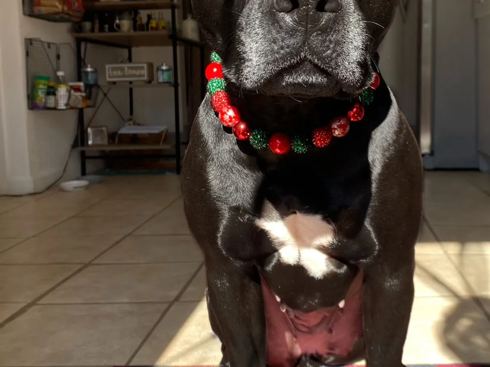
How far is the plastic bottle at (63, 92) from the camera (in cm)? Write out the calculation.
Endpoints: (63, 71), (62, 109)
Real size ≈ 24.6 cm
Size in pixels = √((63 - 62)² + (109 - 71)²) = 38 px
Focal length ≈ 550 px
Distance from the camera = focal length × real size / size in pixels = 550 × 24.6 / 38 = 356.1 cm
